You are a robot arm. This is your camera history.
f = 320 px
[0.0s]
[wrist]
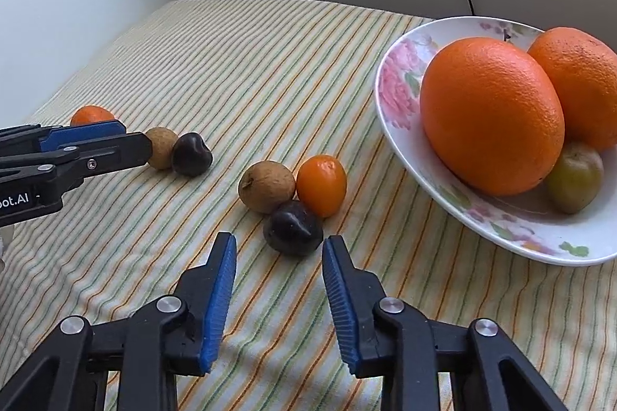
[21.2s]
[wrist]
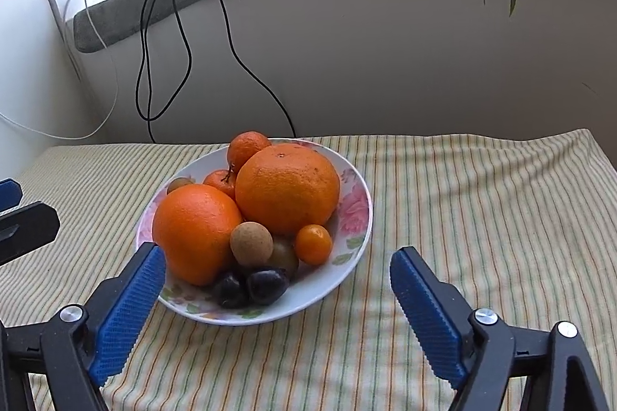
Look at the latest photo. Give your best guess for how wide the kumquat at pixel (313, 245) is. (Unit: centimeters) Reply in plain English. Measured across, the kumquat at pixel (313, 245) comes to 2.4 cm.
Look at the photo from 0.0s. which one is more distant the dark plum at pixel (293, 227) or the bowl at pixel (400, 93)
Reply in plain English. Comparing the bowl at pixel (400, 93) and the dark plum at pixel (293, 227), the more distant object is the bowl.
